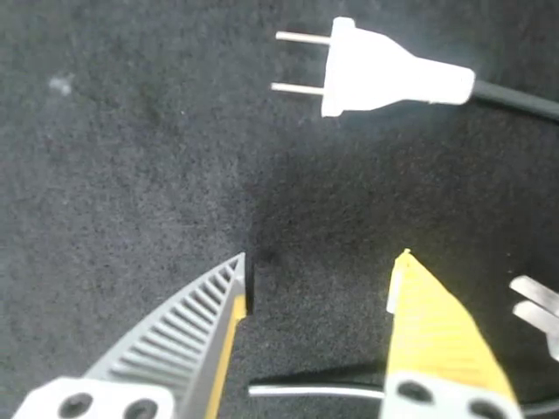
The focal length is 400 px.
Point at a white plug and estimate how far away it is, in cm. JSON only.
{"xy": [371, 73], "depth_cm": 10.1}
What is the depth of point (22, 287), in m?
0.137
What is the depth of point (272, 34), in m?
0.110
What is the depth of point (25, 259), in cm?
13.4
